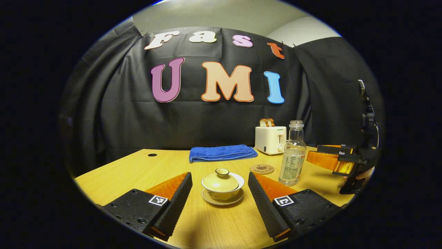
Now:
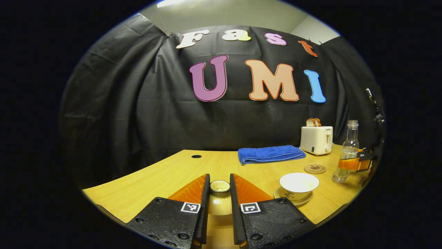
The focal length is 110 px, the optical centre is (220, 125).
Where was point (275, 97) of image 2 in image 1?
[227, 97]
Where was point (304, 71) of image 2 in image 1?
[264, 72]
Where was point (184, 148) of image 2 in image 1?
[144, 147]
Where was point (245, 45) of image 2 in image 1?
[208, 47]
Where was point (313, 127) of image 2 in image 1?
[265, 127]
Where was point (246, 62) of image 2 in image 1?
[203, 64]
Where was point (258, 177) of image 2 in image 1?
[201, 175]
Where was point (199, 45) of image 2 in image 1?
[165, 46]
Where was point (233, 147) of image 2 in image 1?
[188, 146]
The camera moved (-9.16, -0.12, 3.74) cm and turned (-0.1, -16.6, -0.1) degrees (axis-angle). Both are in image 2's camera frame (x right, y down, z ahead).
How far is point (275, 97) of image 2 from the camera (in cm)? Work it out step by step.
In image 1: (227, 97)
Lens distortion: too large to triangulate
Estimated depth: about 58.5 cm
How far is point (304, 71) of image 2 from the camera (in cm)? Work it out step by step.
In image 1: (264, 72)
Lens distortion: too large to triangulate
Estimated depth: about 51.9 cm
